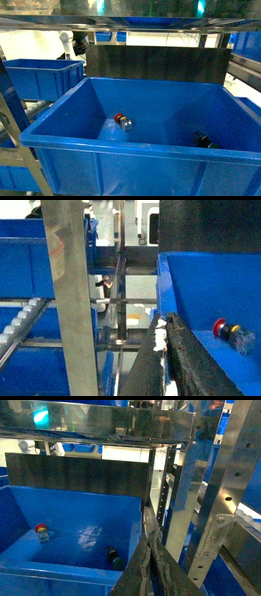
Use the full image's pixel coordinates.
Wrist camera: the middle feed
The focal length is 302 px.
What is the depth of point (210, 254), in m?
0.548
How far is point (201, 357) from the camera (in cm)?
7.7
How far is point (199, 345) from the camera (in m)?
0.083
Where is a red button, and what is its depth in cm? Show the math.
Pixel: (233, 334)
Edges: (228, 344), (238, 325)
Size in pixels = √((238 - 228)² + (344 - 325)²) = 21 px
Real size ≈ 3.9 cm
Depth = focal length · real size / size in pixels = 302 · 3.9 / 21 = 56.1 cm
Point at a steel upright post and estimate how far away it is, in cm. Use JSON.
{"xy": [67, 294], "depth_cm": 30.0}
